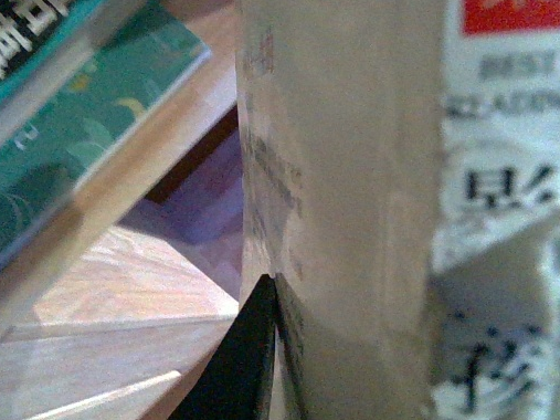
What is the direct line distance between the surface at (285, 201) and the surface at (111, 23), in cm? Round it. Number only. 22
Taking 40 cm as the threshold, is the surface at (30, 277) beyond it from the camera? no
Where along the depth axis is the surface at (81, 90), counting from the camera, in cm? Round it. Number only. 26
Let me know the depth of the surface at (129, 388). Use cm. Round it. Number only. 60
The surface at (126, 397) is further than the surface at (111, 23) by how much, in cm? Round it. Number only. 36
What's the depth to the surface at (44, 71), in cm? Round it. Number only. 24
